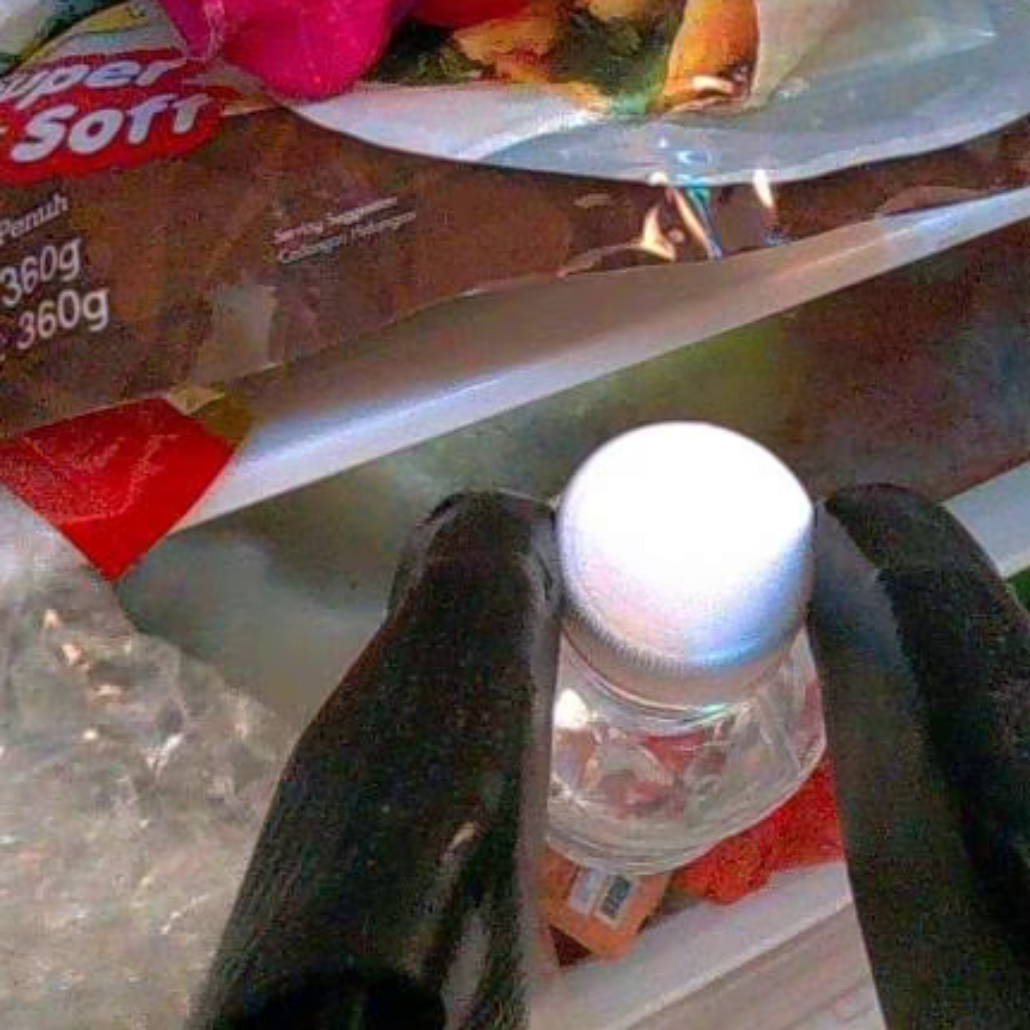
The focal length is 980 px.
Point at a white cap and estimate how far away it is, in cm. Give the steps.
Position in the image: (684, 522)
Endpoints: (684, 424), (684, 706)
Size in pixels = 706 - 424 = 282 px
Actual size ≈ 2.9 cm
Distance = focal length · actual size / size in pixels = 980 · 2.9 / 282 = 10.1 cm
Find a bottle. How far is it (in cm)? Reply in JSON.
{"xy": [699, 780], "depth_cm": 13.0}
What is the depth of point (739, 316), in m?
0.183
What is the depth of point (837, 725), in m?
0.091
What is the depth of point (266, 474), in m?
0.151
